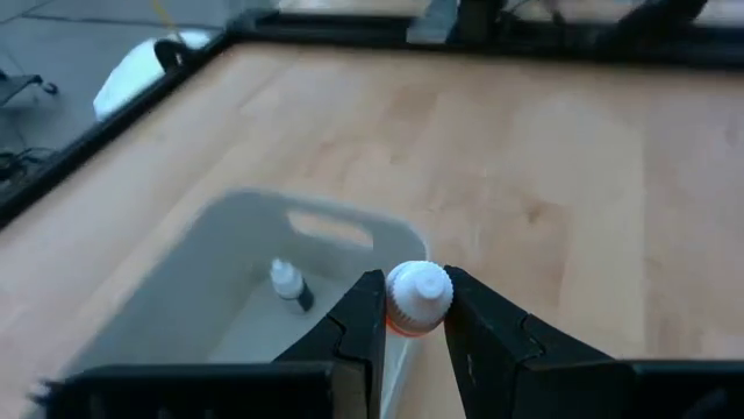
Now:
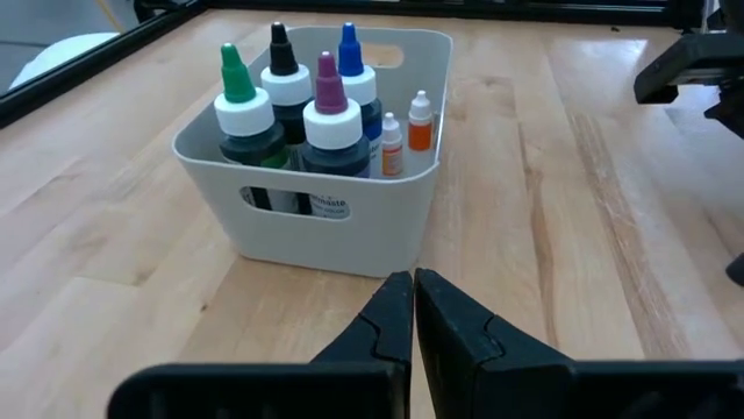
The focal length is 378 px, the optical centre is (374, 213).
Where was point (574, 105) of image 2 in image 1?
[667, 287]
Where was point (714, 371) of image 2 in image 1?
on the gripper
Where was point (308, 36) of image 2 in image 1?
[246, 203]
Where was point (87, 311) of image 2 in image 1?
out of view
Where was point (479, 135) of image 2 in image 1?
hidden
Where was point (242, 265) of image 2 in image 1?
out of view
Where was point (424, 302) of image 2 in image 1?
on the gripper
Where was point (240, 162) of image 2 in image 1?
out of view
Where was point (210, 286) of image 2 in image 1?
out of view
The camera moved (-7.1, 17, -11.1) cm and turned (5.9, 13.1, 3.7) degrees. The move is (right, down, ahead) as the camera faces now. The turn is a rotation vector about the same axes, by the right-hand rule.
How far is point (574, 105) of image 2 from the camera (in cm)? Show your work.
Match in image 1: (667, 287)
Lens distortion: small
Corrected for the turn = (667, 287) rotated by (-5.9, -13.1, -3.7) degrees = (557, 301)
Disparity in y = 301 − 105 = 196 px
Pixels from centre = 301 − 213 = 88 px
Depth = (focal length × move down − pixels from centre × move ahead) ÷ disparity = (378 × 17 − 88 × (-11.1)) ÷ 196 = (6426 − (-976.8)) ÷ 196 = 7402.8 ÷ 196 = 37.8 cm
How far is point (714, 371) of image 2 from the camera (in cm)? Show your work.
Match in image 1: it moves with the camera, so can't triangulate
Depth ≈ 3.5 cm
